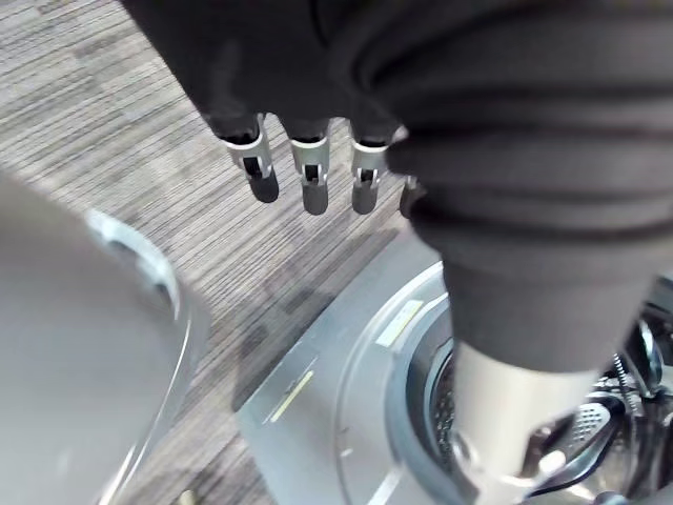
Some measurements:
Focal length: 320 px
Operator: How far from the camera would you say pixel (x=394, y=78) is? Give it in centimetres. Answer in a sentence.
Robot: The camera is 5.2 cm from pixel (x=394, y=78).
Operator: How far from the camera would you say pixel (x=239, y=475) is? Give it in centimetres. Answer in a sentence.
Robot: The camera is 57.8 cm from pixel (x=239, y=475).
Operator: How far from the camera would you say pixel (x=134, y=277) is? Give it in centimetres. Answer in a sentence.
Robot: The camera is 16.1 cm from pixel (x=134, y=277).
Operator: How far from the camera would you say pixel (x=139, y=296) is? Give it in centimetres. Answer in a sentence.
Robot: The camera is 16.0 cm from pixel (x=139, y=296).
Operator: How far from the camera would you say pixel (x=521, y=433) is? Give it in centimetres. Answer in a sentence.
Robot: The camera is 6.7 cm from pixel (x=521, y=433).
Operator: How far from the camera would you say pixel (x=5, y=352) is? Give it in centimetres. Answer in a sentence.
Robot: The camera is 10.8 cm from pixel (x=5, y=352).
Operator: Guess how far pixel (x=381, y=446) is from the lens. Give it in centimetres. Answer in a sentence.
Robot: The depth is 32.8 cm.
Operator: So how far is pixel (x=381, y=446) from pixel (x=394, y=78)? Give it in centimetres. Tell me briefly.
Robot: Best guess: 35.4 cm.
